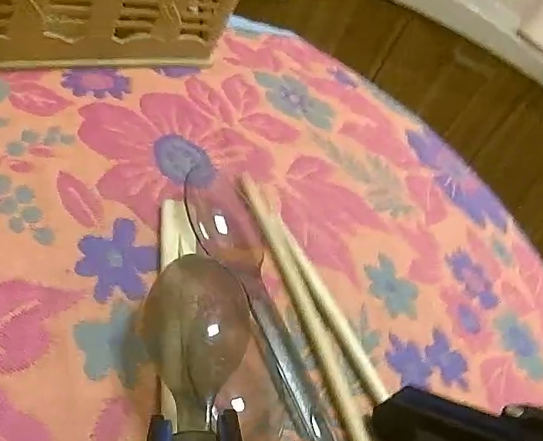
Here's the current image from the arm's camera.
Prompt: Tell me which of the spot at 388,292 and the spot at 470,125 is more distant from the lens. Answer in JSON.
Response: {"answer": "spot at 470,125"}

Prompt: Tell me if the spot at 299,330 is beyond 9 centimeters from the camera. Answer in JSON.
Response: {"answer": true}

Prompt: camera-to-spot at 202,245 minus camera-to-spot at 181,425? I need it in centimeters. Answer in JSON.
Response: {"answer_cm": 6.7}

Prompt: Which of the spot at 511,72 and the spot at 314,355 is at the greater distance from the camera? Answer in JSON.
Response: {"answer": "spot at 511,72"}

